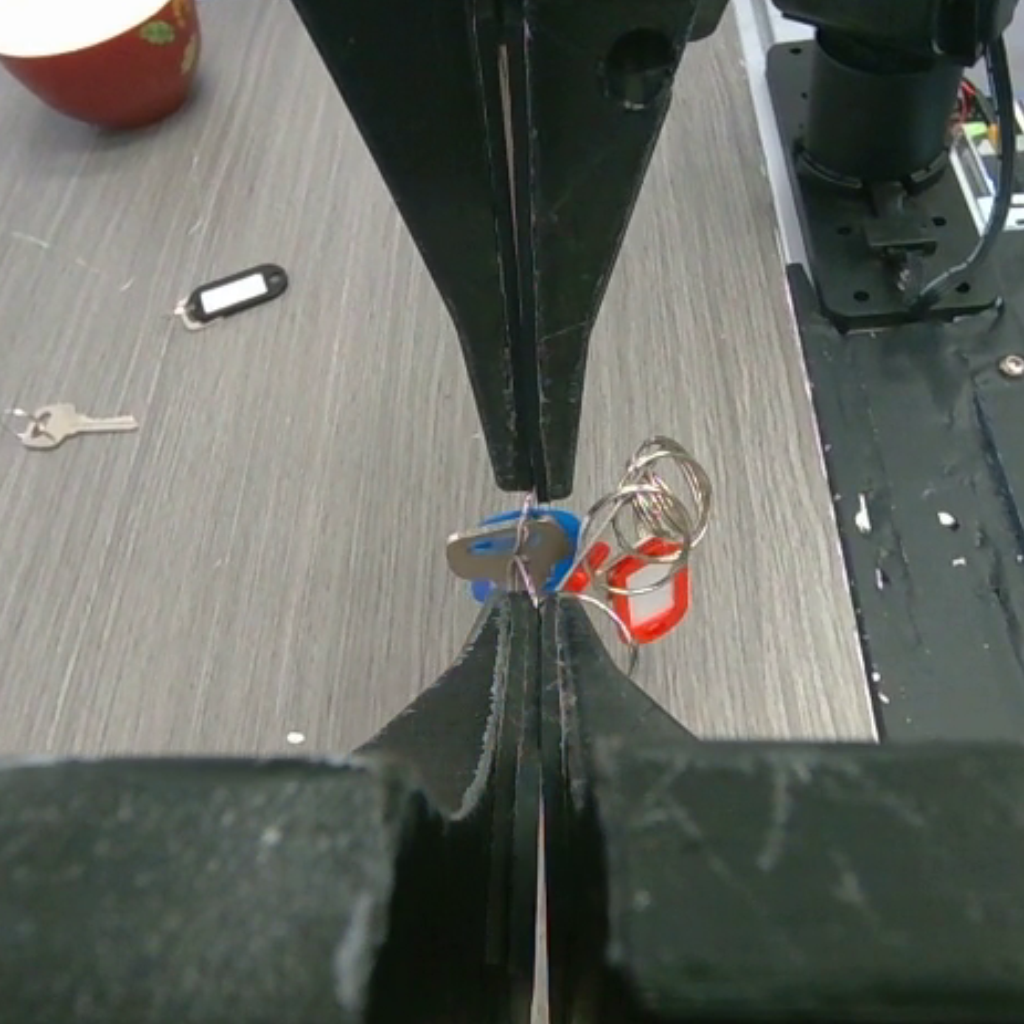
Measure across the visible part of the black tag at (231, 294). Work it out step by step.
True span ≈ 5.4 cm
Edges: (178, 314), (286, 274)
Span in pixels = √((286 - 178)² + (314 - 274)²) = 115 px
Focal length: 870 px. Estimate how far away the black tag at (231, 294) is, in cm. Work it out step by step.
Distance = focal length · true span / span in pixels = 870 · 5.4 / 115 = 40.9 cm
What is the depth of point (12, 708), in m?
0.308
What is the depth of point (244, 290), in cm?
40.6
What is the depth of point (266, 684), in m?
0.301
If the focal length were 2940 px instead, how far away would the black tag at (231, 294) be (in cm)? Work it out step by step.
Distance = focal length · true span / span in pixels = 2940 · 5.4 / 115 = 138.1 cm
